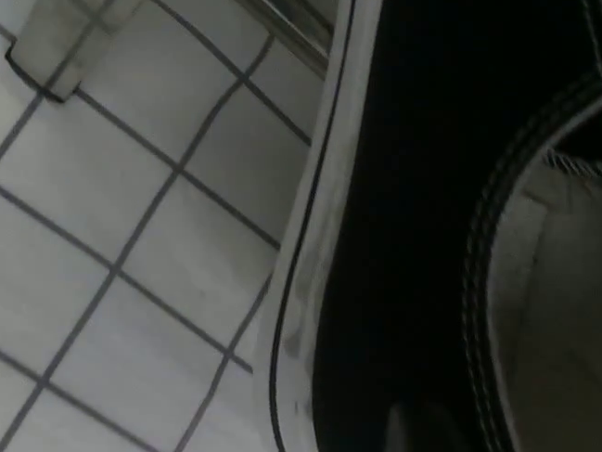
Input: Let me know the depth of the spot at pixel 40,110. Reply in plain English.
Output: The camera sees the spot at pixel 40,110 at a depth of 0.256 metres.
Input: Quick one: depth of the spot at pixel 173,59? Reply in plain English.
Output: Along the camera's viewing axis, the spot at pixel 173,59 is 0.279 metres out.
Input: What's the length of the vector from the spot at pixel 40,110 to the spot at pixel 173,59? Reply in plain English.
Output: Between the spot at pixel 40,110 and the spot at pixel 173,59, the distance is 0.049 metres.
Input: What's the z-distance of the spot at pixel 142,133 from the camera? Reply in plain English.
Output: The image puts the spot at pixel 142,133 at a depth of 0.272 metres.
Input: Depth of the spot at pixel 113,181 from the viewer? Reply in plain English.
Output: The range from the camera to the spot at pixel 113,181 is 0.265 metres.
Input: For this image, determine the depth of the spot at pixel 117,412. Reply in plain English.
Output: Measured from the camera, the spot at pixel 117,412 is 0.256 metres away.
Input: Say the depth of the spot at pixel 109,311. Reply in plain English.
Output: In camera coordinates, the spot at pixel 109,311 has a depth of 0.259 metres.
